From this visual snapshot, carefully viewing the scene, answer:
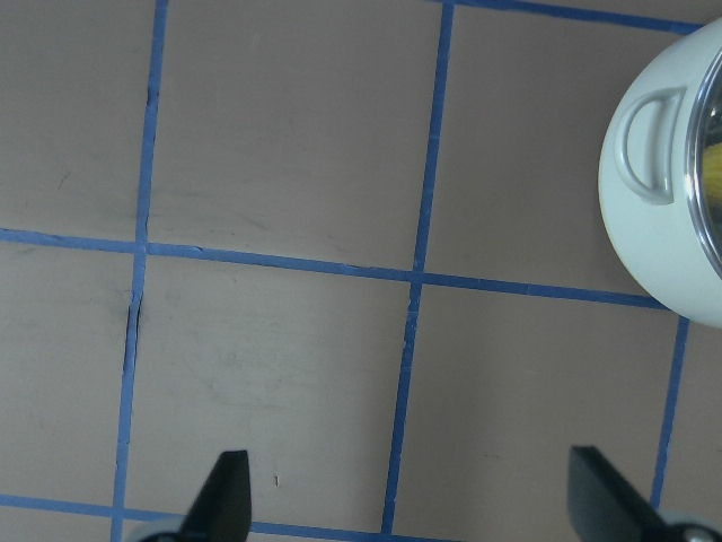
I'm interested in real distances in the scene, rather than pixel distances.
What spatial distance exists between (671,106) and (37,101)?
0.48 meters

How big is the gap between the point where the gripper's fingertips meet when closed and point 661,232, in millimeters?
280

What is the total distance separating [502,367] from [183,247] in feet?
0.97

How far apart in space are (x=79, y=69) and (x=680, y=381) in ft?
1.92

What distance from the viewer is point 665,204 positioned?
337mm

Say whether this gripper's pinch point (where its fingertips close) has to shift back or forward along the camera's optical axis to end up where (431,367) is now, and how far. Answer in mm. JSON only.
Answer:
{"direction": "forward", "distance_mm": 299}

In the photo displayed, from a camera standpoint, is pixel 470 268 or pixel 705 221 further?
pixel 470 268

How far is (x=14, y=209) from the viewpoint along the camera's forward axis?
0.44 m

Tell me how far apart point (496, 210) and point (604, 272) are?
0.358 ft

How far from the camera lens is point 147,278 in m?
0.45

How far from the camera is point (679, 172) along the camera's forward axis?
319 millimetres

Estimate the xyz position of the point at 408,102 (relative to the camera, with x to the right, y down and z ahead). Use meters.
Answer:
(0.036, -0.142, 0.443)

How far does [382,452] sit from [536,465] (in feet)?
0.45

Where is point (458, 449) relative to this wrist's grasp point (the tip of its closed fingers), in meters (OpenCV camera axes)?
(0.071, 0.102, 0.305)

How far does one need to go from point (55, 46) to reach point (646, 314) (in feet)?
1.82

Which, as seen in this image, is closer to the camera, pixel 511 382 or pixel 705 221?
pixel 705 221

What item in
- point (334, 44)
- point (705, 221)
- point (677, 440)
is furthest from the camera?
point (677, 440)

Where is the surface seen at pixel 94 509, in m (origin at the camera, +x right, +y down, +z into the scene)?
(-0.243, 0.214, 0.464)

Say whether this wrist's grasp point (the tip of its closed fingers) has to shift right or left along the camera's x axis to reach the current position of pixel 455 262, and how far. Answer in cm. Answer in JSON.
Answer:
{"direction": "right", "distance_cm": 6.6}

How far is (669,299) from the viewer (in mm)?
394

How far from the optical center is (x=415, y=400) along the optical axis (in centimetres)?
46.1

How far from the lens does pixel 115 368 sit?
45.5 centimetres

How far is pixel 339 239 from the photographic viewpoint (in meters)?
0.45

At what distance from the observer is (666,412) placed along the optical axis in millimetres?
465

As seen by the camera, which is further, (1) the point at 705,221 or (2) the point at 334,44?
(2) the point at 334,44

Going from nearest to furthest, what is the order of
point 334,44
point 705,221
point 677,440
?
point 705,221 < point 334,44 < point 677,440

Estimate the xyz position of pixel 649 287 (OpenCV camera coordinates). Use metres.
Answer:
(0.222, 0.014, 0.408)
